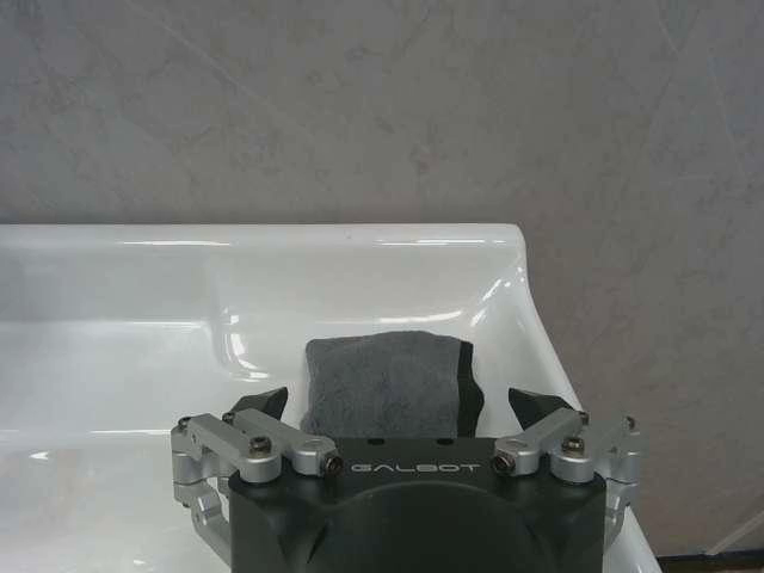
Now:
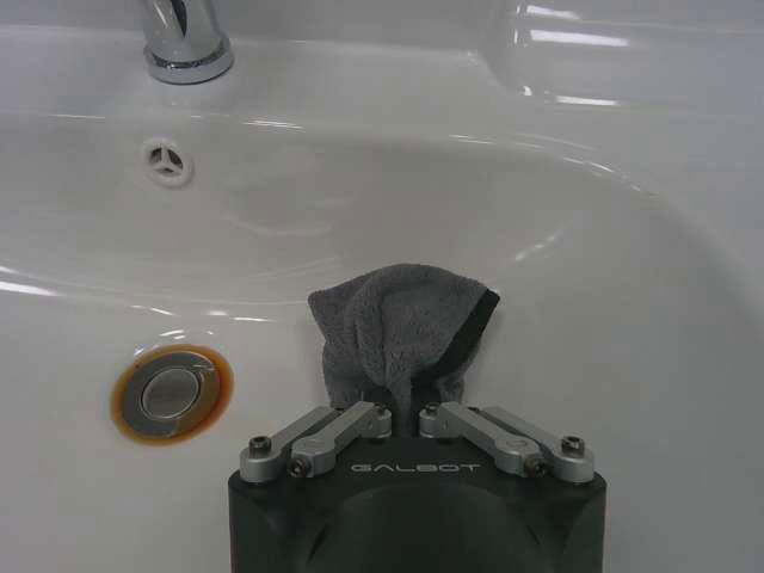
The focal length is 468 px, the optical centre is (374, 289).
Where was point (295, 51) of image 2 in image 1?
[38, 338]
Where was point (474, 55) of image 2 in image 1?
[202, 326]
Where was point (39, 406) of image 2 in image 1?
out of view
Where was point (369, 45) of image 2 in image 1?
[110, 323]
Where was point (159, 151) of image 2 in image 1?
out of view
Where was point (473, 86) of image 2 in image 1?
[192, 364]
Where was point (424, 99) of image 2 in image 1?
[142, 386]
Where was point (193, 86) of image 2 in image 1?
out of view
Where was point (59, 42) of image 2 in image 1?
out of view
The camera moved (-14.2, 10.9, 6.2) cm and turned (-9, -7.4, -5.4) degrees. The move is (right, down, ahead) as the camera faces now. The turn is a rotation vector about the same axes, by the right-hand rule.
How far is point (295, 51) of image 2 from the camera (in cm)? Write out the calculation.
In image 1: (38, 338)
Lens distortion: small
Without the rotation = (38, 338) rotated by (9, 7.4, 5.4) degrees = (122, 237)
Shift in y = 237 - 51 = 186 px
Pixels from centre = 237 - 289 = -52 px
Depth = (focal length * move down - pixels from centre * move ahead) / shift = (468 * 10.9 - (-52) * 6.2) / 186 = (5101.2 - (-322.4)) / 186 = 5423.6 / 186 = 29.2 cm
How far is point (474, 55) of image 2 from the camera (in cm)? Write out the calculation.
In image 1: (202, 326)
Lens distortion: small
Without the rotation = (202, 326) rotated by (9, 7.4, 5.4) degrees = (268, 239)
Shift in x = 268 - 474 = -206 px
Pixels from centre = 268 - 374 = -106 px
Depth = (focal length * move right - pixels from centre * move ahead) / shift = (468 * (-14.2) - (-106) * 6.2) / (-206) = (-6645.6 - (-657.2)) / (-206) = -5988.4 / (-206) = 29.1 cm
